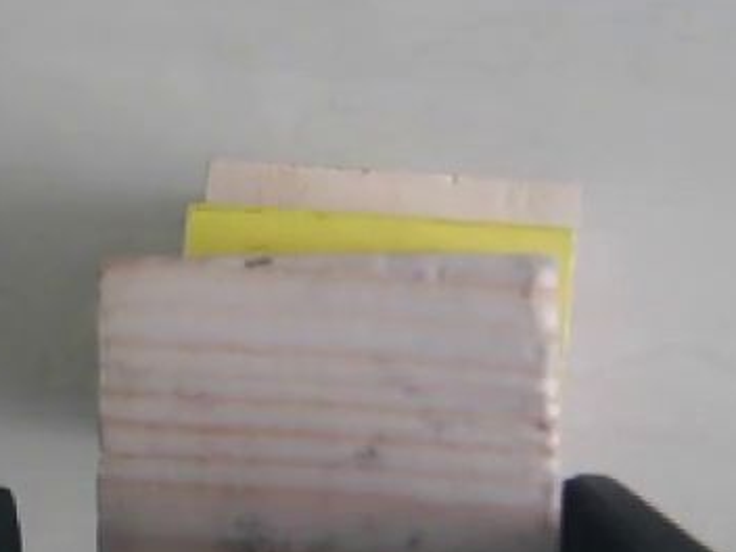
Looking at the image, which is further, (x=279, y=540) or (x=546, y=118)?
(x=546, y=118)

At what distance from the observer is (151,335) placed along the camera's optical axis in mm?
112

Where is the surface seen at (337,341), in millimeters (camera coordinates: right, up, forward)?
(-3, -7, 111)

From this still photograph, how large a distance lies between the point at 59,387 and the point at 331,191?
131 millimetres

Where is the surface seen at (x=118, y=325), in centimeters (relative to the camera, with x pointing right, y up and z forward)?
(-2.8, -0.5, 11.2)

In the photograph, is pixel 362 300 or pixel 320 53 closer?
pixel 362 300

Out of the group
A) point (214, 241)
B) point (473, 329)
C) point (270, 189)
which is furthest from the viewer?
point (270, 189)

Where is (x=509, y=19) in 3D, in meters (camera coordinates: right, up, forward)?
(0.040, 0.072, 0.297)

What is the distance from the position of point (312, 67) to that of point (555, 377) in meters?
0.207

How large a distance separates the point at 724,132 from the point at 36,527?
0.228 m

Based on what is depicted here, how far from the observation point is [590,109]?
295 millimetres

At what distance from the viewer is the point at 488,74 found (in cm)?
29.7

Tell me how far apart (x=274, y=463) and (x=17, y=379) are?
220 millimetres

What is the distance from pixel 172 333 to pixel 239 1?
211mm

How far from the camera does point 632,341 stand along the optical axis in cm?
29.3

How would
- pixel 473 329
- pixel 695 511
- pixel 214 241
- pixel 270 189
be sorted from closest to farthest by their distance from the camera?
pixel 473 329
pixel 214 241
pixel 270 189
pixel 695 511

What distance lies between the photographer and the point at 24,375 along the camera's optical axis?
307mm

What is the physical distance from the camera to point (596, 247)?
294mm

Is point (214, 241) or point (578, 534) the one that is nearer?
point (578, 534)

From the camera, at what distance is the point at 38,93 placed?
308 millimetres

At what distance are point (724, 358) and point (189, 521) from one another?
0.702 ft

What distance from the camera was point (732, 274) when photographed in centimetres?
29.1

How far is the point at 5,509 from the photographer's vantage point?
0.358ft
